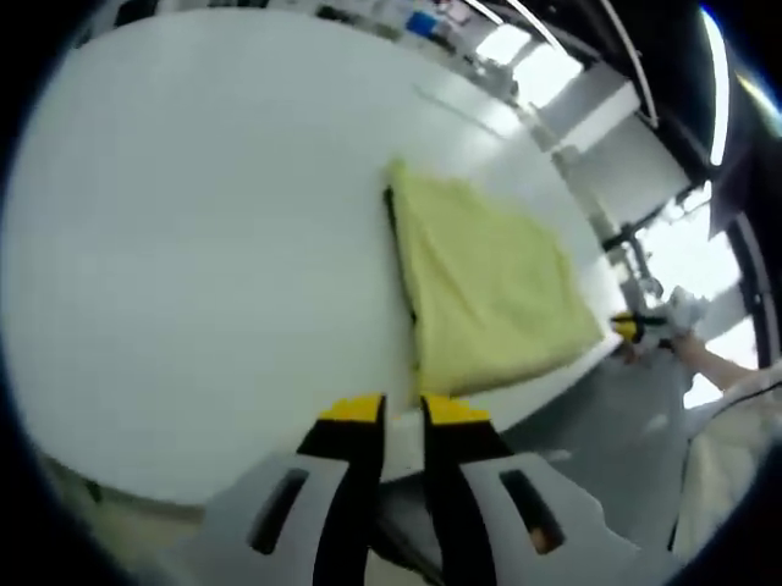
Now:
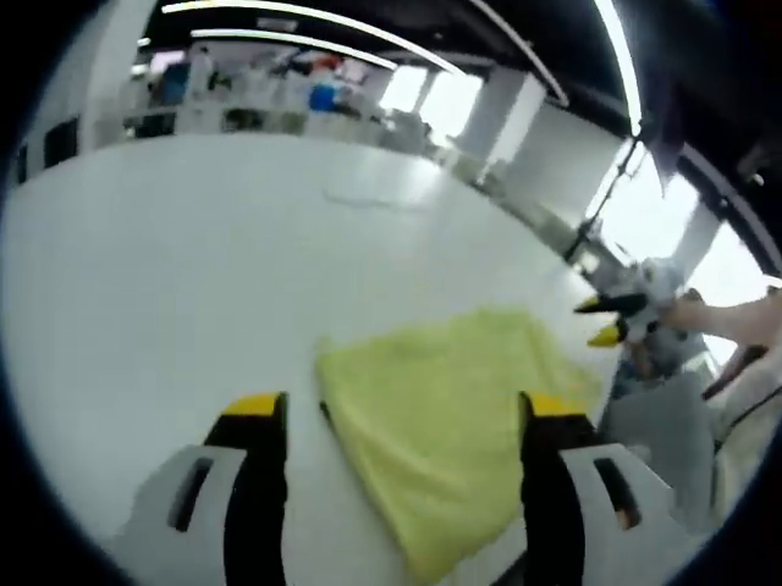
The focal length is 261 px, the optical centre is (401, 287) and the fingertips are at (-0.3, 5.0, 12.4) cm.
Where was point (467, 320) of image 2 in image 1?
[514, 214]
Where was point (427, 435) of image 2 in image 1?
[464, 256]
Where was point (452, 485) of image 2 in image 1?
[475, 308]
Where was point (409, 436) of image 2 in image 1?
[449, 248]
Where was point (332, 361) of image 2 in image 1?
[404, 170]
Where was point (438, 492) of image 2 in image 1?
[463, 301]
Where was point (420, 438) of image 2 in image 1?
[459, 255]
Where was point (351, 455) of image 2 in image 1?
[399, 231]
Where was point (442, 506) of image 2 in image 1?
[463, 318]
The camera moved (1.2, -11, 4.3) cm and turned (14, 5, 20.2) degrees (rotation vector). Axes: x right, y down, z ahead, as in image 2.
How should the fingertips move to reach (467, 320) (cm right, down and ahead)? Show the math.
Match in image 1: (514, 214)
Lens distortion: too large to triangulate
Estimated depth ≈ 32.9 cm
Right of the camera ≈ 8.6 cm
Down from the camera ≈ 4.3 cm
From the fingertips = (right, down, depth) − fingertips = (8.6, 4.3, 32.9) − (-0.3, 5.0, 12.4) = (8.9, -0.7, 20.5) cm
Is that point where the fingertips would close? no
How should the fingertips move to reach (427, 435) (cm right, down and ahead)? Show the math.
Match in image 1: (464, 256)
Lens distortion: too large to triangulate
Estimated depth ≈ 19.1 cm
Right of the camera ≈ 2.1 cm
Down from the camera ≈ 12.3 cm
From the fingertips = (right, down, depth) − fingertips = (2.1, 12.3, 19.1) − (-0.3, 5.0, 12.4) = (2.4, 7.3, 6.7) cm
Is that point where the fingertips would close? no
